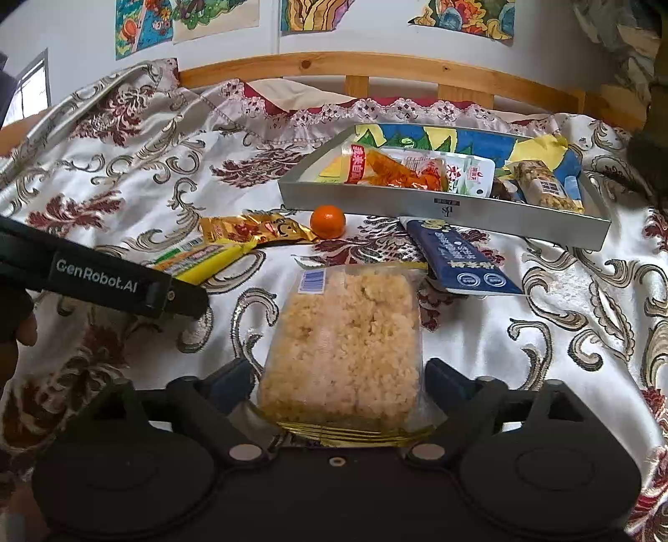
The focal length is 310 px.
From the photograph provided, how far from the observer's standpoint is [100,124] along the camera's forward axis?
383 millimetres

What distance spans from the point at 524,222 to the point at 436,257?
14.1 cm

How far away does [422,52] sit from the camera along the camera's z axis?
0.513 metres

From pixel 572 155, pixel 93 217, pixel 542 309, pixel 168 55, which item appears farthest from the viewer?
pixel 168 55

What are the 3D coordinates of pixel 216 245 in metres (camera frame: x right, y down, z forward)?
(-0.094, -0.033, 0.230)

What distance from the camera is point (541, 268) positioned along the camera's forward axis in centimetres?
21.5

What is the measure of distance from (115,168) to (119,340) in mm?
392

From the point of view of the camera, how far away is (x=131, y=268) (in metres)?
0.106

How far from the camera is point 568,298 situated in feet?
0.625

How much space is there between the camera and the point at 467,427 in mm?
64

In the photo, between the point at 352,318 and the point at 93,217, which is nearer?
the point at 352,318

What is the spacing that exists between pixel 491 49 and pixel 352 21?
312 mm

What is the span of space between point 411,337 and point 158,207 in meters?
0.341

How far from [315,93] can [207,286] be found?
51.3cm

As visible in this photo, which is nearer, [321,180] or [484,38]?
[321,180]

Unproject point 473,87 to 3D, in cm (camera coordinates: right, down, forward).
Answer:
(27.2, -40.3, 48.7)

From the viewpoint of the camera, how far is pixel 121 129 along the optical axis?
413 mm

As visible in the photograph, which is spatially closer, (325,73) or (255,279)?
(255,279)

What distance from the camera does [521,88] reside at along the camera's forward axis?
1.505 ft

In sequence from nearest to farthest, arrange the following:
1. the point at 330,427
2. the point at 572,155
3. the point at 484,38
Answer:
1. the point at 330,427
2. the point at 572,155
3. the point at 484,38

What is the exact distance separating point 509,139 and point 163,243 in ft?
1.618

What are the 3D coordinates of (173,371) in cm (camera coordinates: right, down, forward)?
(-9.5, 4.8, 15.9)

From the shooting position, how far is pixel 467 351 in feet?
0.544
